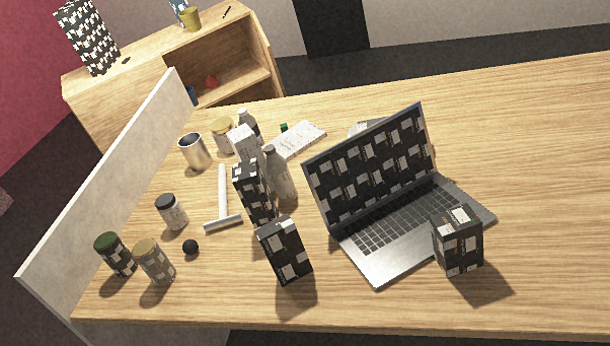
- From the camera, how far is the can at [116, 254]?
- Approximately 119.9cm.
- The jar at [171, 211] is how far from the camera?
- Approximately 129.6cm.
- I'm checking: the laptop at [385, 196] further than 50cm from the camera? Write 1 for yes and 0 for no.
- 1
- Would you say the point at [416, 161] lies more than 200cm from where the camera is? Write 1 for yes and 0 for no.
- 0
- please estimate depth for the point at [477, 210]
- Approximately 109.0cm.
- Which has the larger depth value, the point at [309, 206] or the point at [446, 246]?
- The point at [309, 206].
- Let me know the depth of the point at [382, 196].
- Approximately 118.8cm.
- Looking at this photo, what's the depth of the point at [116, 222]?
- Approximately 139.3cm.
